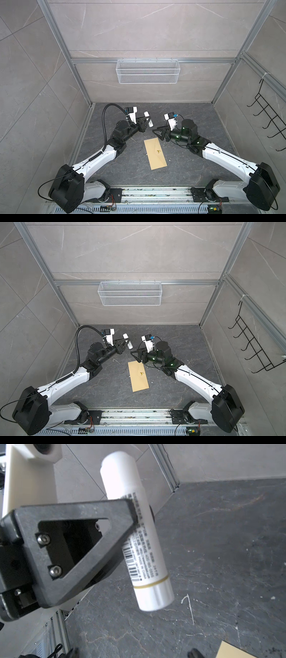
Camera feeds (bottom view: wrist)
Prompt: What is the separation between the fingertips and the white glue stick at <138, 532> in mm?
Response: 65mm.

